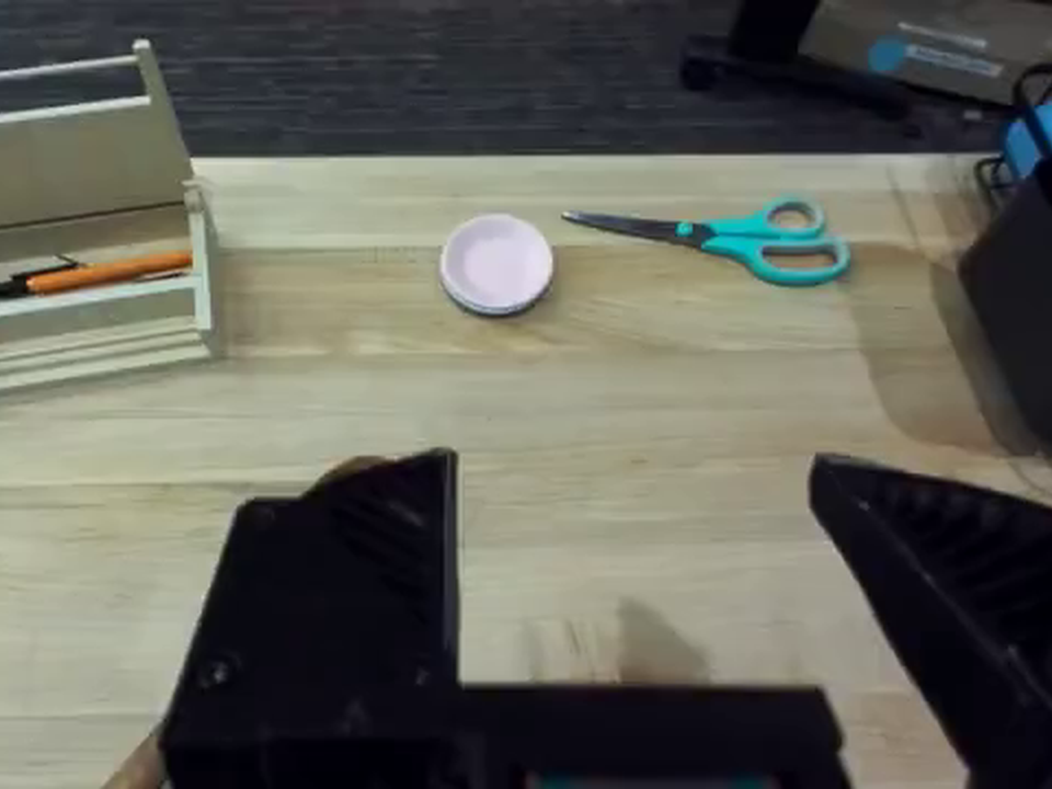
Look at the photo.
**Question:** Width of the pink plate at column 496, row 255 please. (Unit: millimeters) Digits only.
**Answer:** 80

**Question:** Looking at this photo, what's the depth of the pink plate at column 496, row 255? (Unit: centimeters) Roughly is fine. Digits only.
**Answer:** 59

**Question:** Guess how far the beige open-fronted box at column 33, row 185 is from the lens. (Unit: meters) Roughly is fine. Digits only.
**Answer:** 0.53

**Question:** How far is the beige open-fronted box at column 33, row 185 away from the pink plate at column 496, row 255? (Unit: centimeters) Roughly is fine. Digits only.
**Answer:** 32

